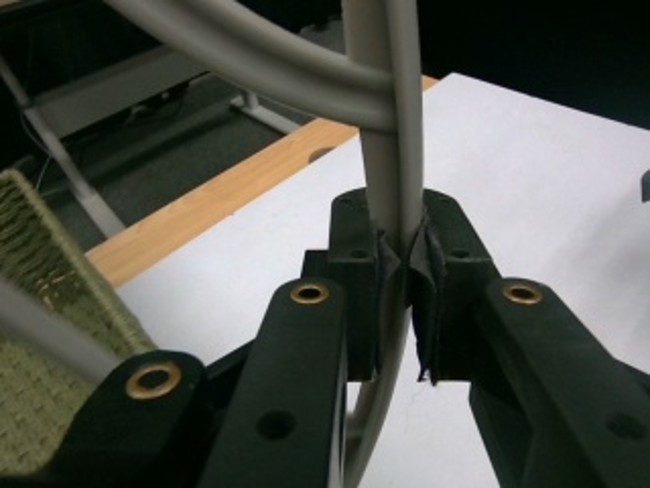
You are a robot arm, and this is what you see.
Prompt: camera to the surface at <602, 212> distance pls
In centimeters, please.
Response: 41.3 centimeters

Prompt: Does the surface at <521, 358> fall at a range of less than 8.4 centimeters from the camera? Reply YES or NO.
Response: YES

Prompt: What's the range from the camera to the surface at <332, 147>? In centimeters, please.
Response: 57.7 centimeters

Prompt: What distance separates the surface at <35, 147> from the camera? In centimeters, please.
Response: 151.6 centimeters

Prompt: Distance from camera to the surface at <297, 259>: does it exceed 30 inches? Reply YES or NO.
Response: NO

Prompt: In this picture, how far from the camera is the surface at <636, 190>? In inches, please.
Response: 16.8 inches

